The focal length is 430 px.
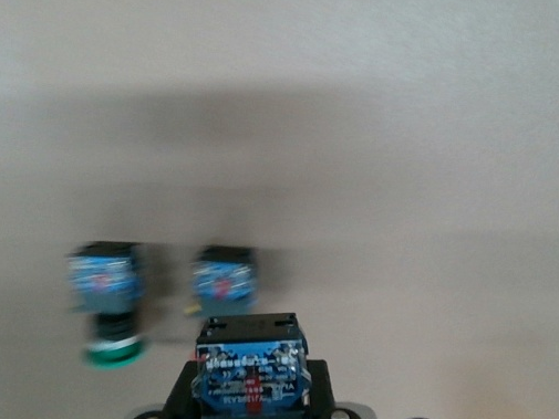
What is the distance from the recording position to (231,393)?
12.9cm

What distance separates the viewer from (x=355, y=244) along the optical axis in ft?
0.893

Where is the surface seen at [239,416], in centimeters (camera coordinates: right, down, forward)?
(-1.2, 6.4, 12.9)

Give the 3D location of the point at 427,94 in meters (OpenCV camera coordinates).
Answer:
(0.084, -0.065, 0.243)

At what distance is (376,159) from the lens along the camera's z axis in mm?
256

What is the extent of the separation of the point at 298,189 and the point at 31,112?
171 millimetres

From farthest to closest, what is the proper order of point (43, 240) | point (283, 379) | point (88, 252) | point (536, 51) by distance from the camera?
point (43, 240) > point (88, 252) > point (536, 51) > point (283, 379)

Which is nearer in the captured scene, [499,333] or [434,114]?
[434,114]

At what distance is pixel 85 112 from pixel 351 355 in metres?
0.235

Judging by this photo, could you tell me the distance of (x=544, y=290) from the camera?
10.62 inches

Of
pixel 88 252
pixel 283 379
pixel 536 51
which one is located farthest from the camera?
pixel 88 252

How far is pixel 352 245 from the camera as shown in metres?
0.273

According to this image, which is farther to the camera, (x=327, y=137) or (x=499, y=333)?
(x=499, y=333)

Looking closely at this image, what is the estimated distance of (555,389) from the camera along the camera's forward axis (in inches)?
11.39

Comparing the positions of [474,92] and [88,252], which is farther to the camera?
[88,252]

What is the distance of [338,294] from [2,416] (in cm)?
29.0

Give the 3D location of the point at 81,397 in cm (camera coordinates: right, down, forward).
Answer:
(-15.4, 14.6, 32.7)

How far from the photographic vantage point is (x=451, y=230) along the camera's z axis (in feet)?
0.866

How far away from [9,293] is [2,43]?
0.553 feet

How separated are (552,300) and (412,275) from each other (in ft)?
0.304

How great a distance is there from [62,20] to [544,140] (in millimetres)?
284

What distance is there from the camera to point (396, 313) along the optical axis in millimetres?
283

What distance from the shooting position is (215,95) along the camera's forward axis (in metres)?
0.254
